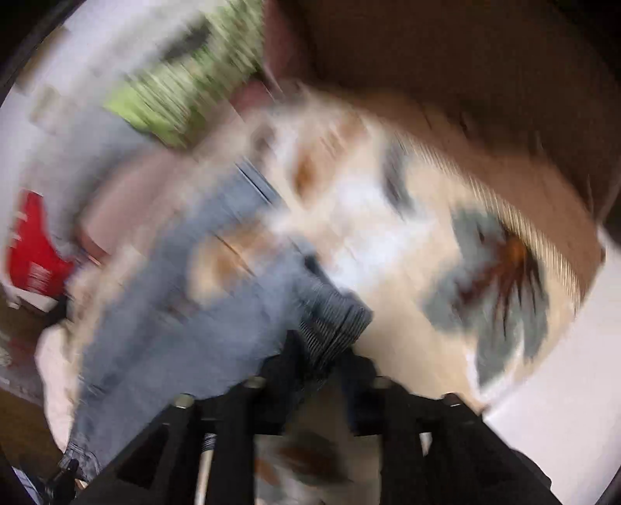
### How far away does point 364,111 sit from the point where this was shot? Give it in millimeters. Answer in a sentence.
The distance from the camera to point 364,111 is 313 mm.

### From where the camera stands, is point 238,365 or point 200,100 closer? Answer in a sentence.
Of point 238,365 and point 200,100, the shallower in depth is point 238,365.

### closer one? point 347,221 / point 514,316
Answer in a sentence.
Between point 347,221 and point 514,316, the one more in the foreground is point 514,316.

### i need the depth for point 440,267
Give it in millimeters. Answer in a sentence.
The depth of point 440,267 is 179 mm.

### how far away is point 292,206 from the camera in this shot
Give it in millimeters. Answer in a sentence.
The picture puts point 292,206 at a depth of 275 mm.

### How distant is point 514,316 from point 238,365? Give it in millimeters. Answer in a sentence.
A straight line from point 238,365 to point 514,316 would be 243 mm long.

